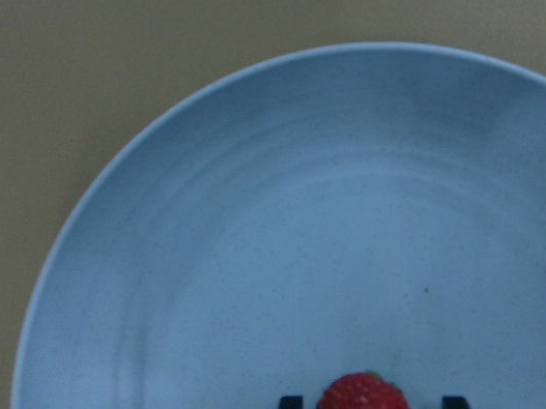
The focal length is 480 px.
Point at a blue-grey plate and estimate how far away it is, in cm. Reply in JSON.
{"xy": [423, 214], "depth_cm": 16.5}
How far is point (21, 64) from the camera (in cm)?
18.8
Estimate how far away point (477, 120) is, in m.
0.16
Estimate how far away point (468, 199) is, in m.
0.16
